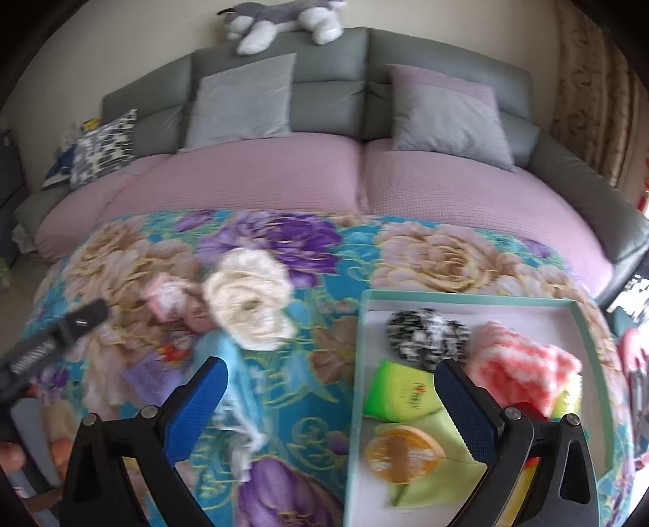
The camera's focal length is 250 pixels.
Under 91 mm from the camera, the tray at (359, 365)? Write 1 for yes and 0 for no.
0

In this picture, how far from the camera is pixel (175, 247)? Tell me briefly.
Somewhere near 324 mm.

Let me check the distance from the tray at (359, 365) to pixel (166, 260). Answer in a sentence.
I get 302 mm.

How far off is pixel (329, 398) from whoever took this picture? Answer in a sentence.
That's 195 mm.

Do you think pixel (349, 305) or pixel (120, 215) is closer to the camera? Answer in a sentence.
It looks like pixel (349, 305) is nearer.

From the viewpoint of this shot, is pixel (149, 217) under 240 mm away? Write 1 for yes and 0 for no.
0

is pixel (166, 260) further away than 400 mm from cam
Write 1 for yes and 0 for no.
0

